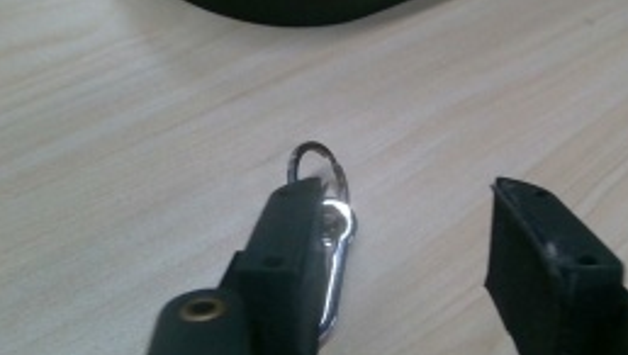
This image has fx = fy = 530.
Q: distance from camera to the spot at (137, 351)? Answer in a sentence.
A: It's about 0.148m away.
Q: farther from camera: the spot at (122, 190) or the spot at (183, 23)? Tell me briefly.
A: the spot at (183, 23)
Q: In this photo, does the spot at (115, 144) lie less than 0.09m from the point the shot was taken from? Reply YES or NO.
A: NO
Q: the depth at the spot at (300, 62)? Tell me briefly.
A: 0.210m or so.
Q: Give me the range from the camera to the black oval tray at (329, 6). Answer in a sentence.
A: It's about 0.213m away.
Q: Give me the direct distance from the black oval tray at (329, 6) to the spot at (115, 144). Tell me briefly.
A: Around 0.098m, point to point.
Q: Distance of the spot at (609, 156) from the lens? Tell me briefly.
A: Looks like 0.217m.
